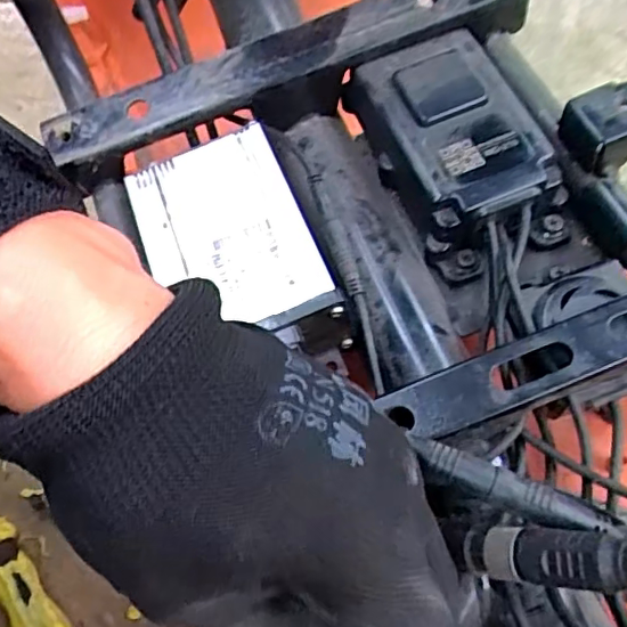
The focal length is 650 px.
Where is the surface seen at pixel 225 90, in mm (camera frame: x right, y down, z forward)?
(-39, -100, 293)

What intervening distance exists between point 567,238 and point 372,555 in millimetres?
189

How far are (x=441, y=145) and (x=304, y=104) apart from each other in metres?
0.072

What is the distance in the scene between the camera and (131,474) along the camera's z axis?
5.55 inches

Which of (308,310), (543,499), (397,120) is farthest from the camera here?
(397,120)

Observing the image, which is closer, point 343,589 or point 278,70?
point 343,589

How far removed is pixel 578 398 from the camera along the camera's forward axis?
23.5 centimetres

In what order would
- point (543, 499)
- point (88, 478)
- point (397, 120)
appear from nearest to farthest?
point (88, 478)
point (543, 499)
point (397, 120)

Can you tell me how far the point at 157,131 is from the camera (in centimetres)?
29.1

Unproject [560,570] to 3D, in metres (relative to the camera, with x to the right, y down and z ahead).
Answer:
(0.064, 0.067, 0.171)

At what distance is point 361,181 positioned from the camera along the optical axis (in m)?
0.304

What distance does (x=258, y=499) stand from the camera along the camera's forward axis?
0.468 feet

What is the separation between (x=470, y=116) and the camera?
0.282 m

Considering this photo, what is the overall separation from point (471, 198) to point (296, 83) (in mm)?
98

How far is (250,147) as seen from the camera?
287 millimetres

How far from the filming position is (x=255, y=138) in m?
0.288

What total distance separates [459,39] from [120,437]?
244 mm

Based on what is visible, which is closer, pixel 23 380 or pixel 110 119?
pixel 23 380

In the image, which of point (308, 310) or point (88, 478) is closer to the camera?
point (88, 478)

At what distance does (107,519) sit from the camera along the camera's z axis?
0.474ft

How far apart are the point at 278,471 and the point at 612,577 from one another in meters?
0.091

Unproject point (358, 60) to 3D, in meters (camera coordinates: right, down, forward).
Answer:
(0.021, -0.115, 0.299)

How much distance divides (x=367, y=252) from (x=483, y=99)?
8.4 centimetres
